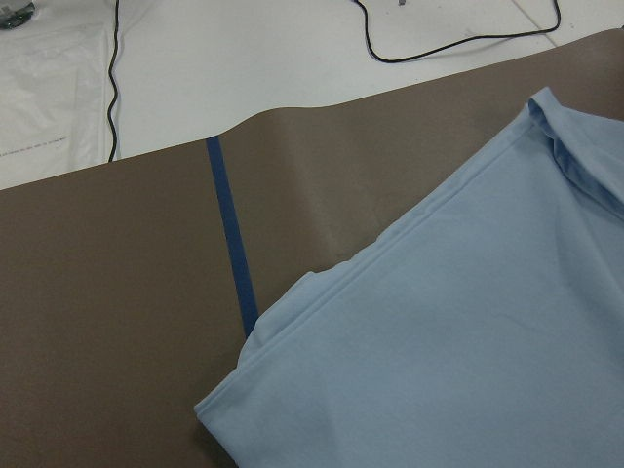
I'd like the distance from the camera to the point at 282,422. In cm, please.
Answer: Relative to the camera, the point at 282,422 sits at a depth of 23.7 cm.
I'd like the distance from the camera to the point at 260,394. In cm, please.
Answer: Relative to the camera, the point at 260,394 sits at a depth of 24.4 cm.
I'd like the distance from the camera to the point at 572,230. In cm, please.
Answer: Relative to the camera, the point at 572,230 sits at a depth of 28.6 cm.
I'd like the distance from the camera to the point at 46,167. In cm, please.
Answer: Relative to the camera, the point at 46,167 sits at a depth of 49.2 cm.
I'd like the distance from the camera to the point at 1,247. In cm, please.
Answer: Relative to the camera, the point at 1,247 sits at a depth of 31.2 cm.
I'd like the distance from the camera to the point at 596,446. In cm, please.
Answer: Relative to the camera, the point at 596,446 sits at a depth of 22.0 cm.
